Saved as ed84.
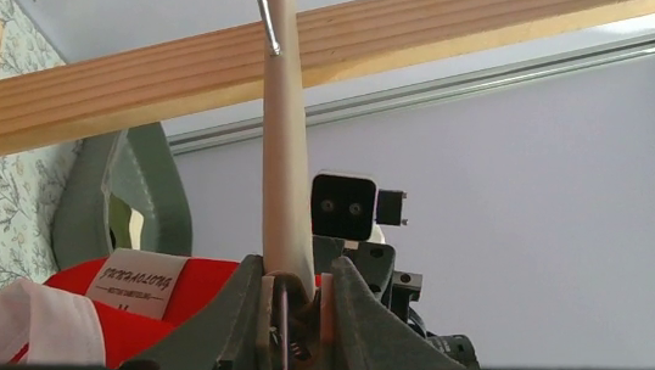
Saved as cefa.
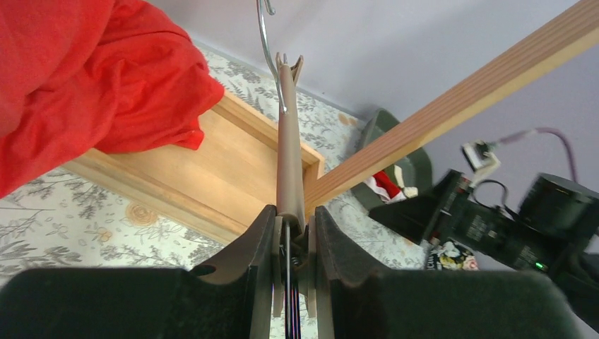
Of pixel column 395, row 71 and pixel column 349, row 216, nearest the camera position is pixel column 349, row 216.
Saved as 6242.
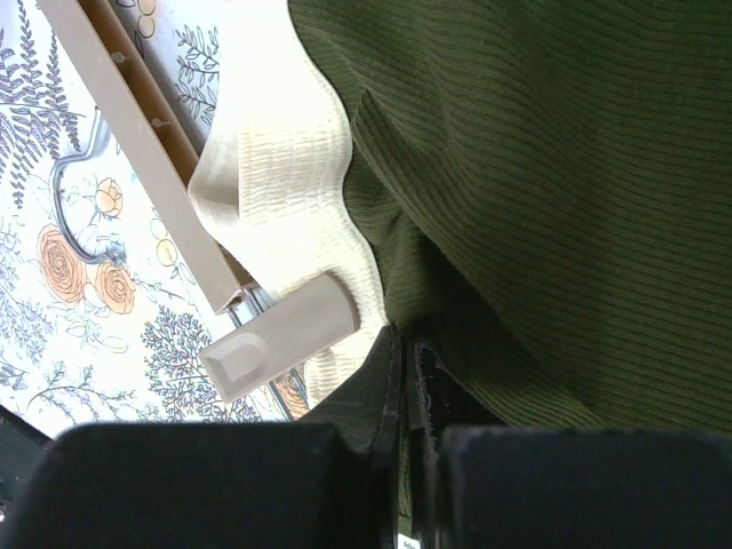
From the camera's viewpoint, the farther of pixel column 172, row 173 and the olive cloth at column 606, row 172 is pixel column 172, row 173.
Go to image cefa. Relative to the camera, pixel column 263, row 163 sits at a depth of 565 mm.
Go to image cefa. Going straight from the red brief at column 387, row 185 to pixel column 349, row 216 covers 105 mm.
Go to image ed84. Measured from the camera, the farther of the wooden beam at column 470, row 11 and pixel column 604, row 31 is pixel column 604, row 31.
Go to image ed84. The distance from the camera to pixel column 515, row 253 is 814 mm.
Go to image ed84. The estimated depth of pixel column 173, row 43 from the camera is 297 mm.
